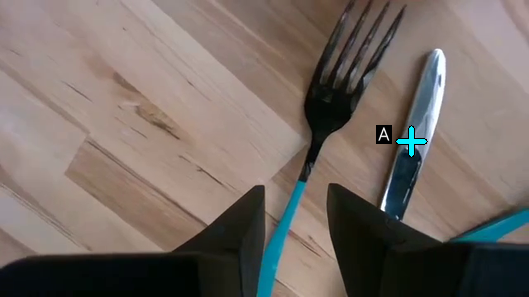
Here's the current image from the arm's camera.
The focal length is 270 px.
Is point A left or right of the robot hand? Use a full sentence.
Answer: The side of the gripper that point A is on is the right.
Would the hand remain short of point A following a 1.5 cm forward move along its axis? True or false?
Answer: true
